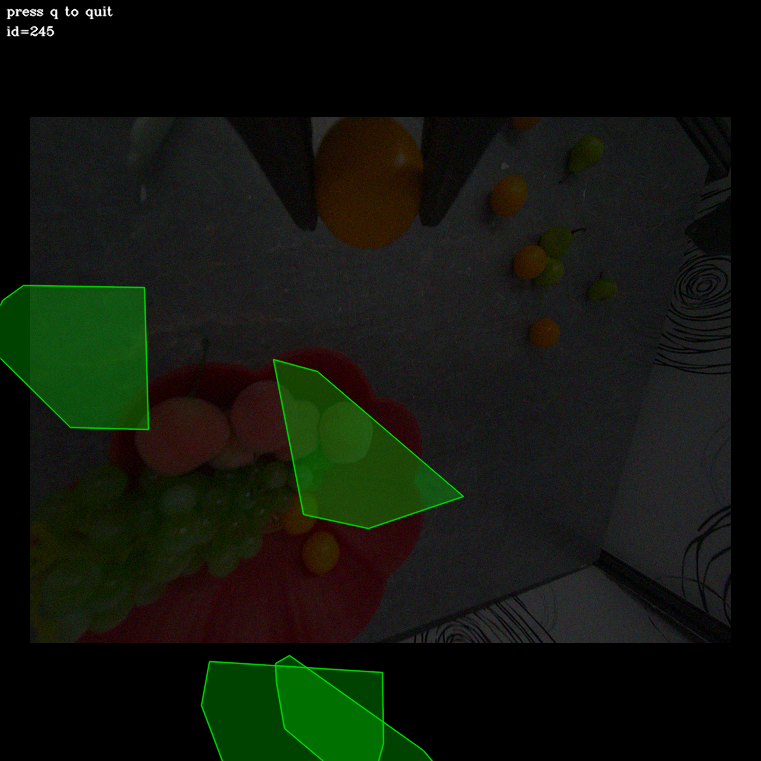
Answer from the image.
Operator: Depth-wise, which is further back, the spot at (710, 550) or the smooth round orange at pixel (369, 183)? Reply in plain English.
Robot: Between the smooth round orange at pixel (369, 183) and the spot at (710, 550), the one that lies farther from the camera is the spot at (710, 550).
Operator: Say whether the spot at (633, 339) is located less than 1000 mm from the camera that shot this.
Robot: yep
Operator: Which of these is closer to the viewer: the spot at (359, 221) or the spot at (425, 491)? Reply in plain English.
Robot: Between the spot at (359, 221) and the spot at (425, 491), the one closer to the camera is the spot at (359, 221).
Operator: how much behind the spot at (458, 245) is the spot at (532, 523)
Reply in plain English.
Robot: Taking the spot at (458, 245) as the reference, the spot at (532, 523) is farther away by 167 mm.
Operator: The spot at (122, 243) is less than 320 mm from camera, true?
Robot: yep
